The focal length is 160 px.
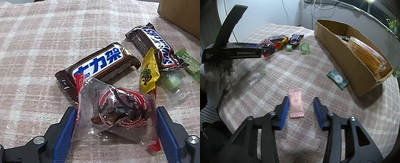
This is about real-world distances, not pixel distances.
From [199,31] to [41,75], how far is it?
0.204m

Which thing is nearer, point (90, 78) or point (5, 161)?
point (5, 161)

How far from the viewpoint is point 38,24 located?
19.2 cm

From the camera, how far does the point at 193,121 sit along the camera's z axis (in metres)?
0.122

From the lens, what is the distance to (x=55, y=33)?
0.182m

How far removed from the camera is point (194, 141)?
0.069m

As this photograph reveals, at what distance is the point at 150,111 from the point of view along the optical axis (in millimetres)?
103

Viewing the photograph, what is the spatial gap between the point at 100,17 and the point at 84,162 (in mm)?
175

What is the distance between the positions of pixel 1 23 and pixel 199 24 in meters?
0.289

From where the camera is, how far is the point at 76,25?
0.190m

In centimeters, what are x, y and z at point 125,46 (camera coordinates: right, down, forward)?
(2.9, -4.0, 17.3)

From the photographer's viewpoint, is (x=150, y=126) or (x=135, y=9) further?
(x=135, y=9)

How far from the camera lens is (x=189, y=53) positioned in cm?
16.9

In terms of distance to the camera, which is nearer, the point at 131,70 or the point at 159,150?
the point at 159,150

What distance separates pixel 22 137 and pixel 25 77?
2.40 inches

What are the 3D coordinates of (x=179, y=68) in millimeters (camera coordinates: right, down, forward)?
(82, -12, 146)

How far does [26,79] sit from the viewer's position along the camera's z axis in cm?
14.5

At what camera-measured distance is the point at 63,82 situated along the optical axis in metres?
0.132

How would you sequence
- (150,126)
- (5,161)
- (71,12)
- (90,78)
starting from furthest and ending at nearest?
(71,12) > (90,78) > (150,126) > (5,161)

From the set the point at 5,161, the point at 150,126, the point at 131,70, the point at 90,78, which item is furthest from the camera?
the point at 131,70

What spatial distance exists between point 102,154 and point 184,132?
0.061 metres

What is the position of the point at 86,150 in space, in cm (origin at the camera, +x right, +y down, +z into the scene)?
(-1.2, 5.2, 11.0)

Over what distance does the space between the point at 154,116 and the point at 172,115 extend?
0.035 meters
